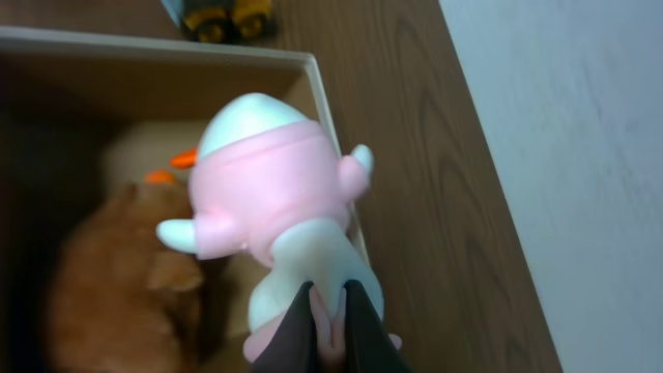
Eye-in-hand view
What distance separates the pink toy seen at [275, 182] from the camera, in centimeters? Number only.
12.3

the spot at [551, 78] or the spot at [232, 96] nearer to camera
spot at [232, 96]

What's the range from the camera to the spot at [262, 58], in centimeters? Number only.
21.3

